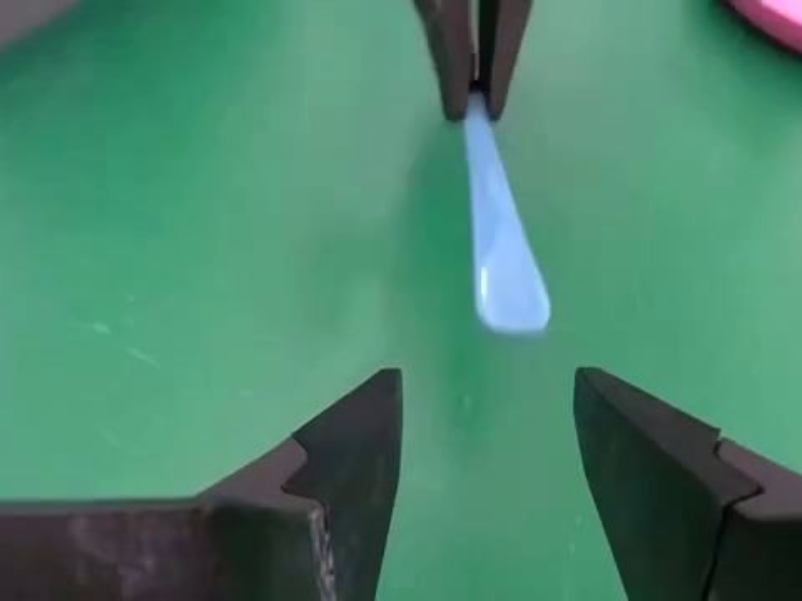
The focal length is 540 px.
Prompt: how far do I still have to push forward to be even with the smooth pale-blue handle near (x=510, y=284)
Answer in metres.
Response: Estimated 0.050 m.

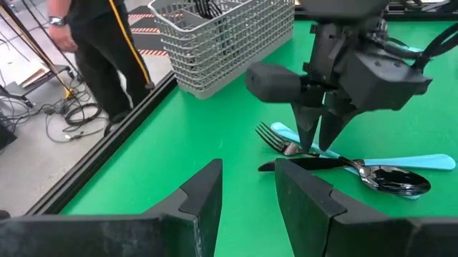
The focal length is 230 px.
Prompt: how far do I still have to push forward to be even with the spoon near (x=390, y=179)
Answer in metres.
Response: Estimated 0.122 m.

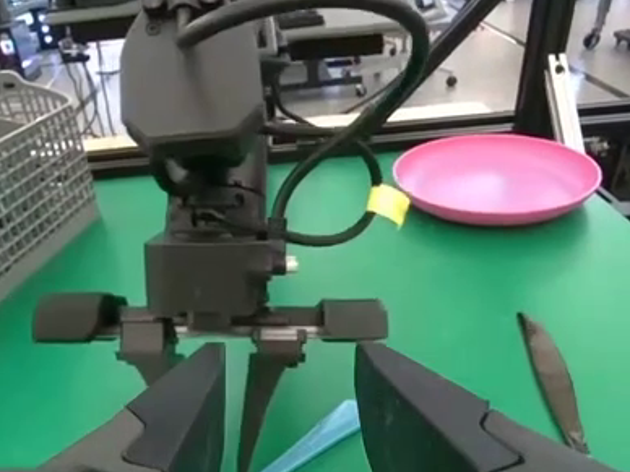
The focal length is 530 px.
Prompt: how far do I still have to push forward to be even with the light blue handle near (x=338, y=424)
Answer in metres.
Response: Estimated 0.176 m.

